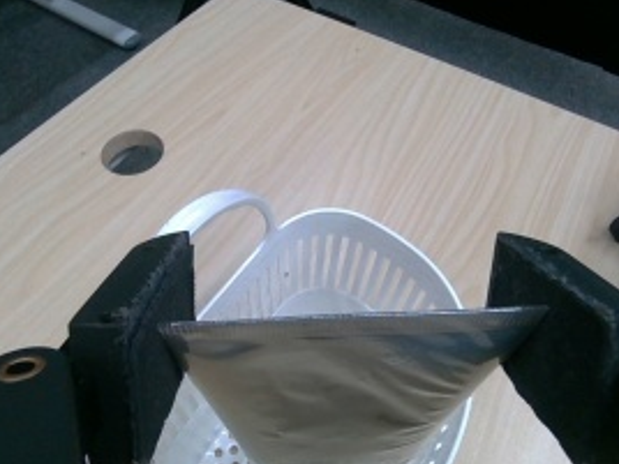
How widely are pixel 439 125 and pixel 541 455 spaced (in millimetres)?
263

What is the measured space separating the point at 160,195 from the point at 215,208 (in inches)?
8.37

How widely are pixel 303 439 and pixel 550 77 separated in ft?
5.108

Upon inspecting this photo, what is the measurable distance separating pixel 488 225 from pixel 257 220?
170 millimetres

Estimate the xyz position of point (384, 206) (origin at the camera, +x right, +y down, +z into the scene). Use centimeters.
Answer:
(5.6, -1.9, 37.9)

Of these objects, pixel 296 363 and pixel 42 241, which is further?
pixel 42 241

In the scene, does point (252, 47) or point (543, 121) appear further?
point (252, 47)

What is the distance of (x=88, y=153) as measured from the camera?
39.6 centimetres

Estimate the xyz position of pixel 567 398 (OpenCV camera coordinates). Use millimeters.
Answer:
(39, 25, 76)

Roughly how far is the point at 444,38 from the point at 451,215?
1.283m

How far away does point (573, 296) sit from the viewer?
0.247 feet

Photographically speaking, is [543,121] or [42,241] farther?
[543,121]

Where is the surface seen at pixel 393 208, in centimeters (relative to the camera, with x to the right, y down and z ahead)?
(6.3, -1.7, 37.8)

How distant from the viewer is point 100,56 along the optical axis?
1.480m

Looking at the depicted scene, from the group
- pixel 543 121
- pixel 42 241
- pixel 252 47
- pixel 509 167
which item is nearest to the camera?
pixel 42 241

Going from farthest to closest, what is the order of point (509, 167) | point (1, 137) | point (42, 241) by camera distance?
point (1, 137) → point (509, 167) → point (42, 241)

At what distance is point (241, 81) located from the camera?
1.482 feet

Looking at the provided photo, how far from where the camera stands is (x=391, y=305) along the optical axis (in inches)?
10.82

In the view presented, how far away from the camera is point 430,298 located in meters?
0.239

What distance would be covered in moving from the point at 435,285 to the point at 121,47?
59.91 inches

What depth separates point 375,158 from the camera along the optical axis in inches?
15.96

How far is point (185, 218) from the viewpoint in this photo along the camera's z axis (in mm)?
172

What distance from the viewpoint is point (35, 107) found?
1351 mm
